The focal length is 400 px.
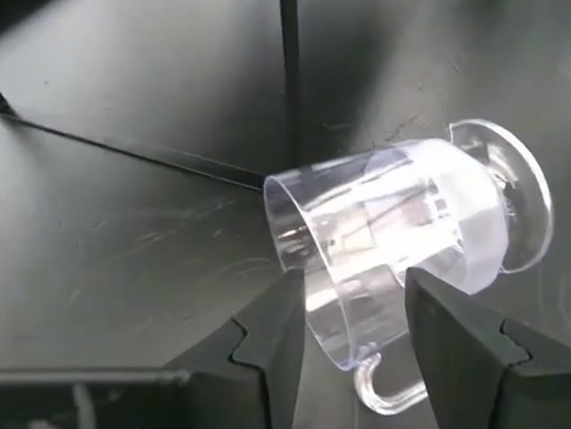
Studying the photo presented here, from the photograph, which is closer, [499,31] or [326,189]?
[326,189]

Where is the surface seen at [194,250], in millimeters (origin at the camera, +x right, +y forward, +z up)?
(-44, 197, -18)

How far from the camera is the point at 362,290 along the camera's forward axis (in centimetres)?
11.6

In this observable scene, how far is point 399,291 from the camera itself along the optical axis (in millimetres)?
117

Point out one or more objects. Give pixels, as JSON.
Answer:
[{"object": "small clear glass cup", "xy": [402, 260]}]

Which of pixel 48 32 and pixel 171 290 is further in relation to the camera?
pixel 48 32

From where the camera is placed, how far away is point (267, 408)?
2.44 inches

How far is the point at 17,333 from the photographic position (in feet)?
0.592

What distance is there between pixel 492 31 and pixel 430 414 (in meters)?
0.274

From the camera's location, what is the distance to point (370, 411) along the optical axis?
0.489ft

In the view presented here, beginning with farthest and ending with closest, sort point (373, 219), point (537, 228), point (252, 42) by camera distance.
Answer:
point (252, 42), point (537, 228), point (373, 219)

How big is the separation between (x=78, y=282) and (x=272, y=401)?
0.158 metres

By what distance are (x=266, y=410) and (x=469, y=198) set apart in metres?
0.096

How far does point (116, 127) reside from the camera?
25.1cm

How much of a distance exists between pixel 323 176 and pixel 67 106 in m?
0.211

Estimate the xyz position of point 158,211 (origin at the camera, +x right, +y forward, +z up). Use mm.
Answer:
(-65, 212, 2)

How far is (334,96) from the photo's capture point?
254mm

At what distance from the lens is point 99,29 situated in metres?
0.315
